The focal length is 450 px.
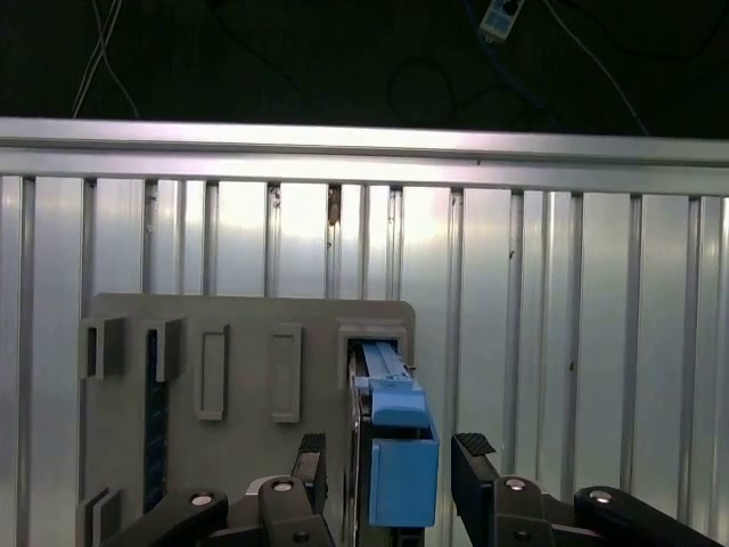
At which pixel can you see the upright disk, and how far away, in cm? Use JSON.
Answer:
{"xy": [401, 472], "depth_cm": 13.6}

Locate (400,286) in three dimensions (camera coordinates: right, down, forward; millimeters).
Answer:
(25, 5, 296)

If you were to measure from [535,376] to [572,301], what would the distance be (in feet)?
0.18

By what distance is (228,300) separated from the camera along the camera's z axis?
0.28m

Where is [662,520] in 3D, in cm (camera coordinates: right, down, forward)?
(6.6, 5.3, 9.8)

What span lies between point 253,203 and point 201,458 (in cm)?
16.6

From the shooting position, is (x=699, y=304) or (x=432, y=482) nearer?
(x=432, y=482)

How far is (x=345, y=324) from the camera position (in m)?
0.27

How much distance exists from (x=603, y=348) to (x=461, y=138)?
16.6 cm

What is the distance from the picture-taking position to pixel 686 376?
0.975 feet

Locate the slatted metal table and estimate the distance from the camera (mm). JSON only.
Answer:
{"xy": [570, 343], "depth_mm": 300}

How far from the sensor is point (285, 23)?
3.612 ft

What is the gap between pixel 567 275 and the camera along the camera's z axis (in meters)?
0.30

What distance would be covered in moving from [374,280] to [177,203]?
13.8cm

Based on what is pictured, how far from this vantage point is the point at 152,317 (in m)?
0.28

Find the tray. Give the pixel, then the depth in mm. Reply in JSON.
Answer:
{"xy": [252, 325], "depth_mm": 285}

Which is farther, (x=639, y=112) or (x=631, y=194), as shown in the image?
(x=639, y=112)

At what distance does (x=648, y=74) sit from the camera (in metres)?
1.12

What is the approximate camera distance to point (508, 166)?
0.29 m
